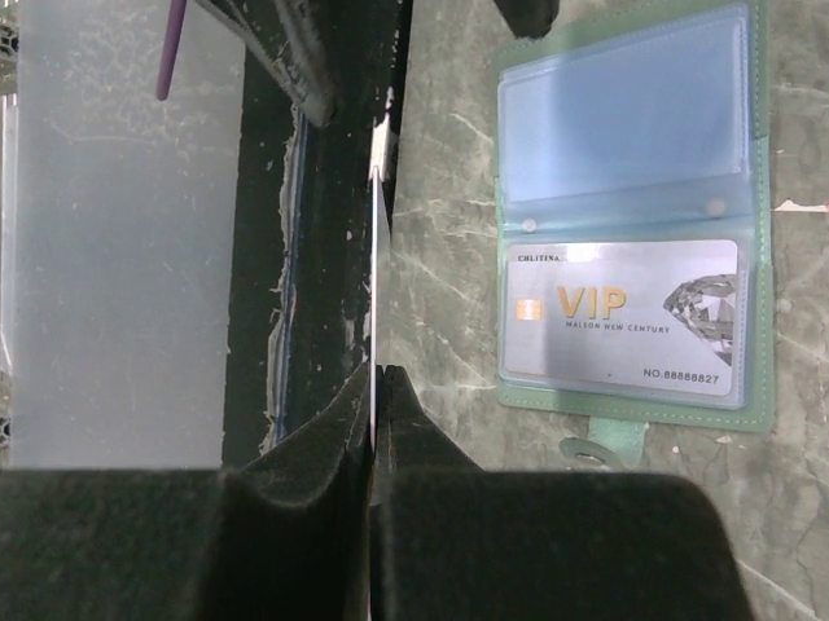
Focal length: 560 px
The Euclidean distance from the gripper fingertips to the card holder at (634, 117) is 0.141 m.
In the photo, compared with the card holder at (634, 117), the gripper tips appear lower.
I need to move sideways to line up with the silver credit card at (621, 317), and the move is 0.090 m right.
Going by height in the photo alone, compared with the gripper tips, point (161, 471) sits lower.
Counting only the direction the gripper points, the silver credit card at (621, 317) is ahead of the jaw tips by 0.055 m.
